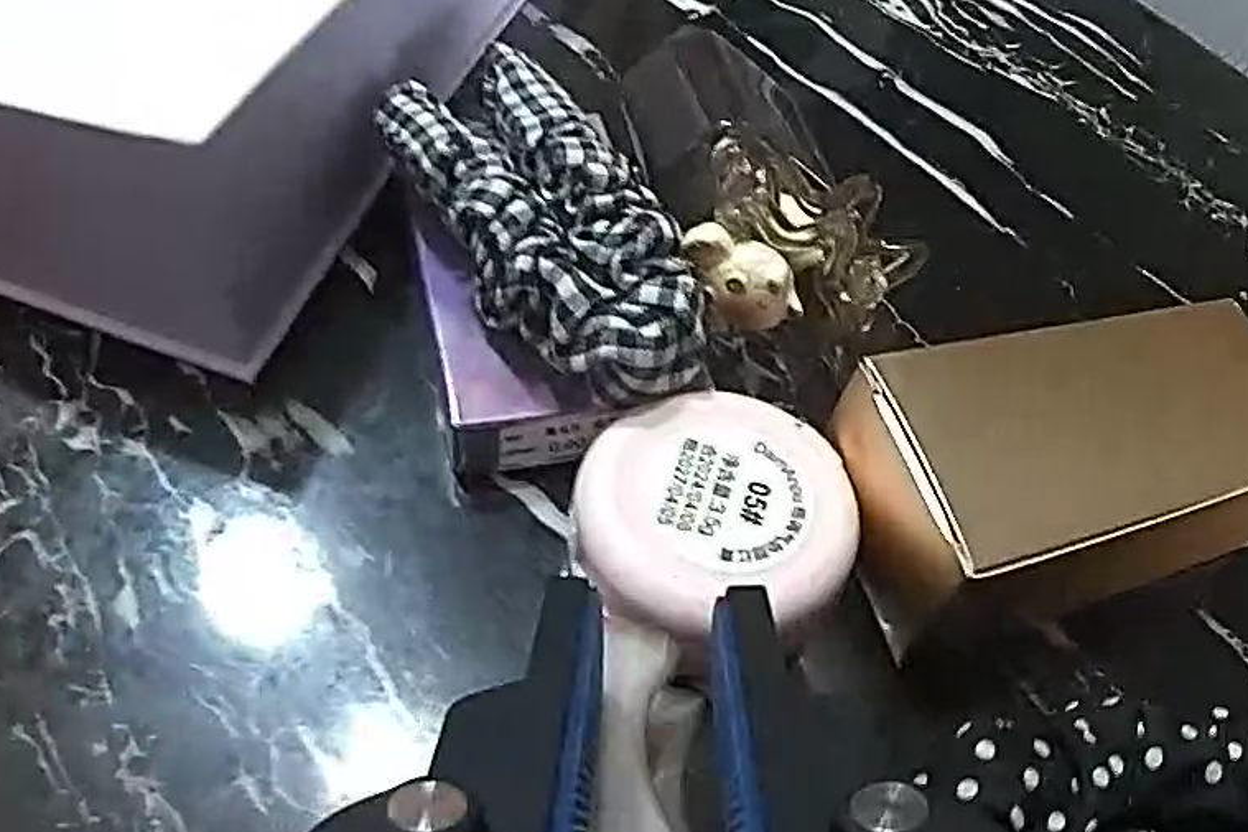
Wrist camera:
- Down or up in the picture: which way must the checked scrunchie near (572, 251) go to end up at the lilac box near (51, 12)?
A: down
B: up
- B
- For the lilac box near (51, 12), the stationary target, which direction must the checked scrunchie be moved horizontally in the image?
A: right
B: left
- B
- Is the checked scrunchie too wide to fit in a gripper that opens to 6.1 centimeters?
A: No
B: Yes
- A
